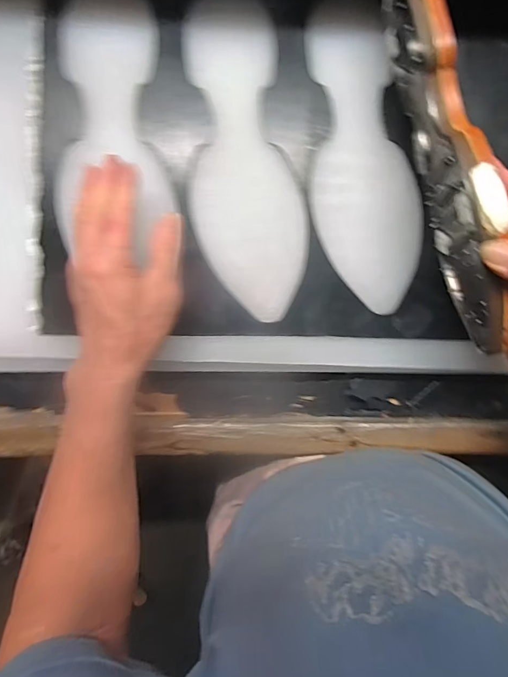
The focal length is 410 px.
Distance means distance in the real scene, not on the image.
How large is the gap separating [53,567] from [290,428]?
21.4 cm

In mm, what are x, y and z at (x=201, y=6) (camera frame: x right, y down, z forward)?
(-46, -294, 347)

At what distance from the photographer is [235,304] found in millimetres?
372

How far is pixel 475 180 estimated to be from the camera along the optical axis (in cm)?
24.7

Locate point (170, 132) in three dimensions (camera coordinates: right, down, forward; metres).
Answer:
(-0.073, -0.182, 0.357)

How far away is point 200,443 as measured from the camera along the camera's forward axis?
0.41 meters

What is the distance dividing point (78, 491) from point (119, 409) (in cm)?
6.4

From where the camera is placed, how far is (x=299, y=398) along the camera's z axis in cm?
42.8

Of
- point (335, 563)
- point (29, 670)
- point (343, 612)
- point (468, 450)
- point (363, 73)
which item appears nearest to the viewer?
point (343, 612)

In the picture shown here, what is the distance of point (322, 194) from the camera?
1.177 feet

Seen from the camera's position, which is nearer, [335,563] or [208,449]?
[335,563]

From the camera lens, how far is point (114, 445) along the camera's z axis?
32.4 centimetres

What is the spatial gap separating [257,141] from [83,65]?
0.16 m

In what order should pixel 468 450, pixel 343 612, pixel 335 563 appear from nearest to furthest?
pixel 343 612 < pixel 335 563 < pixel 468 450

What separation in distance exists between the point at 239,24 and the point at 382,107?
0.482 ft

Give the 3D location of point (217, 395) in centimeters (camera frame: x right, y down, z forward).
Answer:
(-3.5, 5.6, 42.7)

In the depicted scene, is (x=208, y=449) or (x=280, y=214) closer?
(x=280, y=214)

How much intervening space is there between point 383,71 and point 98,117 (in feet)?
0.84

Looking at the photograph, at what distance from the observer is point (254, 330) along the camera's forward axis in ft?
1.22

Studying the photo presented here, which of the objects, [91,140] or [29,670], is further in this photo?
[91,140]

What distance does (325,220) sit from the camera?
1.184ft

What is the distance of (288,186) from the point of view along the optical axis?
35.8cm

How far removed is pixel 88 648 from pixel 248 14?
1.675ft
